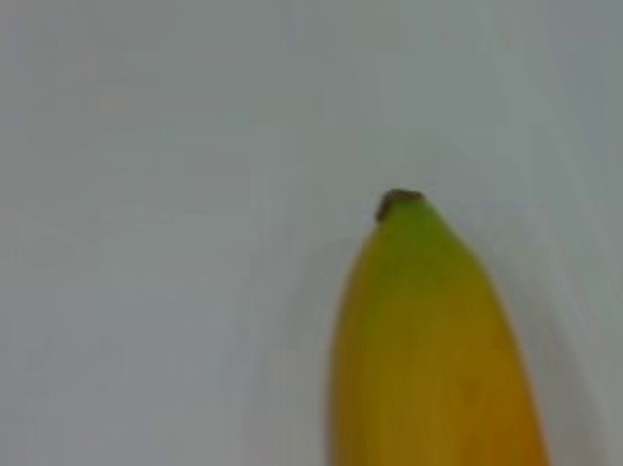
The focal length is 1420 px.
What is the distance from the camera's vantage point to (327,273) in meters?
0.297

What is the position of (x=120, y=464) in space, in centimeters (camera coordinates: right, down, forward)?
(-3.8, 4.6, 28.2)

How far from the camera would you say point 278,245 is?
30.0 cm

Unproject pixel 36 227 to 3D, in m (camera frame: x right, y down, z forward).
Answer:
(-0.059, -0.001, 0.301)

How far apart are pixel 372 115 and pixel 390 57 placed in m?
0.015

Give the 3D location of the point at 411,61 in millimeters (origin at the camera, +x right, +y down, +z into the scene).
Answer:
(22, -38, 317)

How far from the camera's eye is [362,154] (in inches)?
12.12

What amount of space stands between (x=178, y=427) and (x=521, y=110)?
0.101 metres

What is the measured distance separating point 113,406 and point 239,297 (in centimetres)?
3.4

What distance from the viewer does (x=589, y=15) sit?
0.322 meters

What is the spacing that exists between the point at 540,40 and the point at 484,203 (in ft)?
0.139

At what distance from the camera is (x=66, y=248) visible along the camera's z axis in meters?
0.299

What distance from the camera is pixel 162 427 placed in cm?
28.5

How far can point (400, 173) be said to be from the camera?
30.6 centimetres

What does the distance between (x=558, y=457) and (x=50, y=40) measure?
0.470ft

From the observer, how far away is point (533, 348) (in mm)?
292

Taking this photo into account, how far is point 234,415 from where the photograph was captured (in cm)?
28.6

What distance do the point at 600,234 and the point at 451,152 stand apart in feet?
0.116
